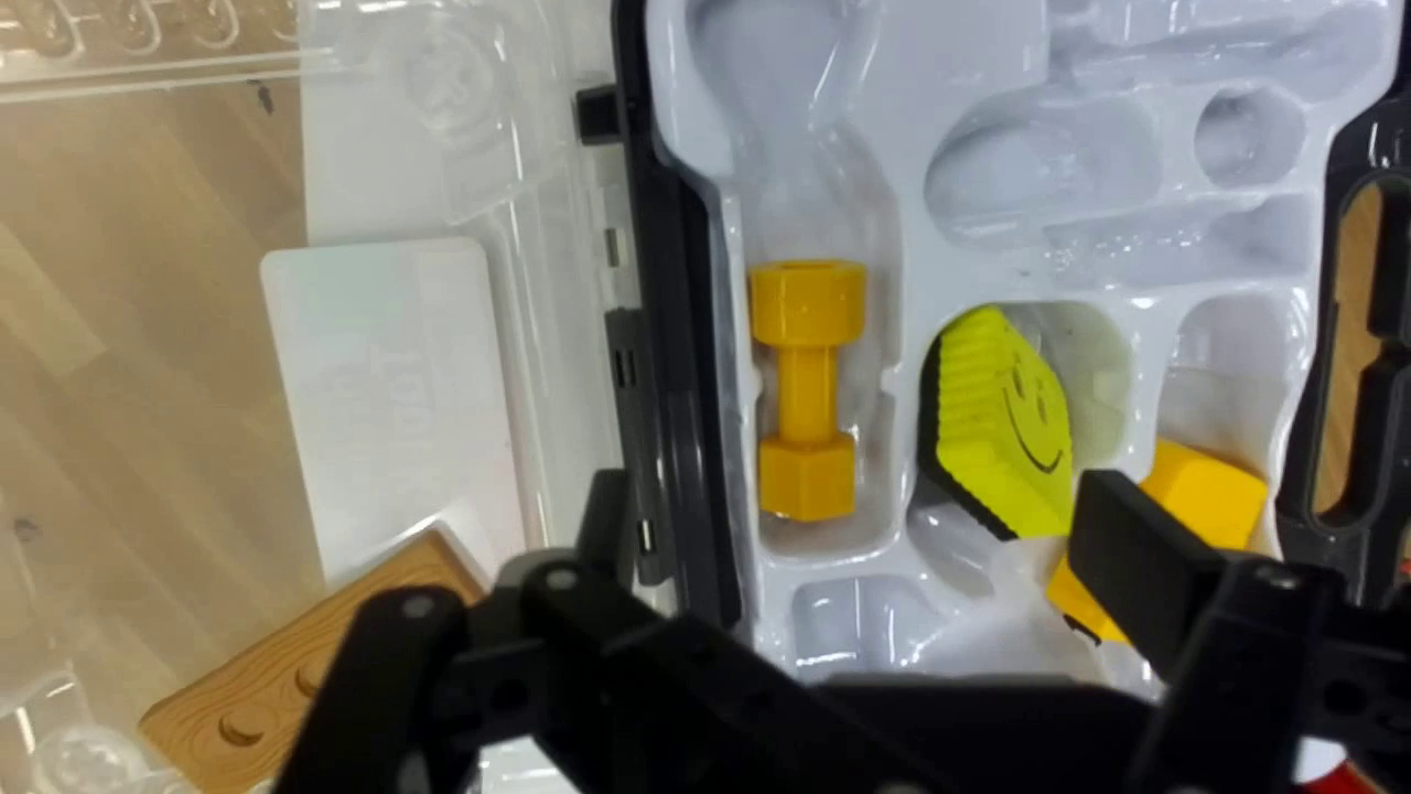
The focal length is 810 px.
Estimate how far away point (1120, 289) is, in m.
0.220
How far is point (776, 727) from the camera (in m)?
0.080
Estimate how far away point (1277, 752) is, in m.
0.075
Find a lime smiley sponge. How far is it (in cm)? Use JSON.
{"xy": [1004, 424], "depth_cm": 21.2}
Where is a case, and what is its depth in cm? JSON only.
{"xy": [991, 66], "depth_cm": 20.5}
